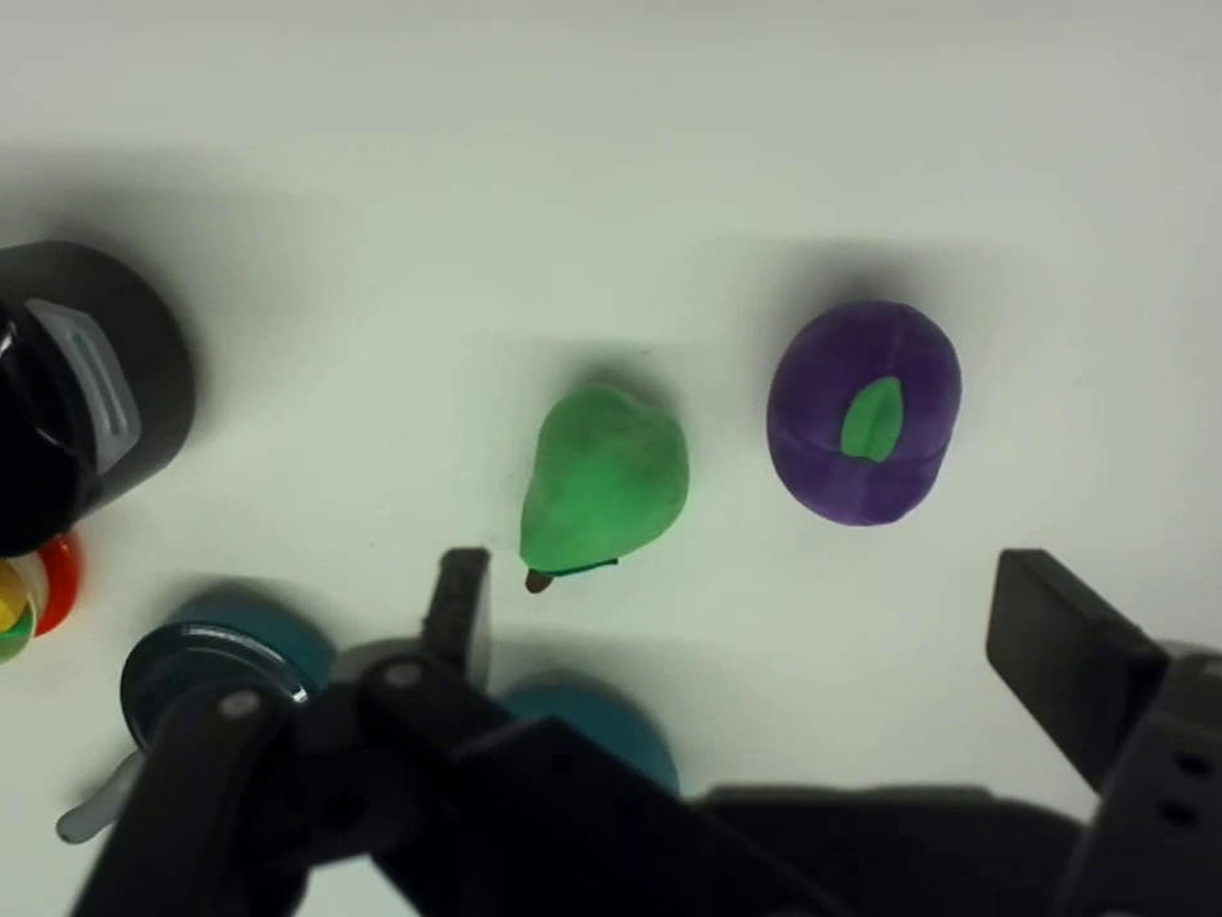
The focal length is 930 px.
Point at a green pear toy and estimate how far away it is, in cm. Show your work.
Position in the image: (610, 476)
Opposite edges: (588, 569), (629, 393)
Span in pixels = sqrt((629 - 588)^2 + (569 - 393)^2) = 181 px
Actual span ≈ 7.0 cm
Depth = focal length * actual span / span in pixels = 930 * 7.0 / 181 = 36.0 cm
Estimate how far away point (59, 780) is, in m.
0.53
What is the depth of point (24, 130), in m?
0.39
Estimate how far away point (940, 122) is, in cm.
32.8
